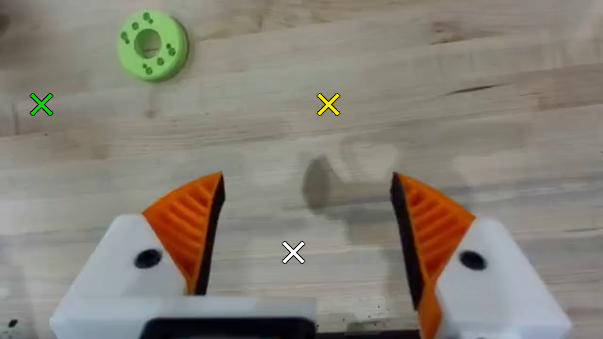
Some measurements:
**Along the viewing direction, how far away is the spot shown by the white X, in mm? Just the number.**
434

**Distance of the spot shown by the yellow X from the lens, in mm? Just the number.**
427

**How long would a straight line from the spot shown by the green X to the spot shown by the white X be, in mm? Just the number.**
406

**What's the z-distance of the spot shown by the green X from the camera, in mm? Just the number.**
480

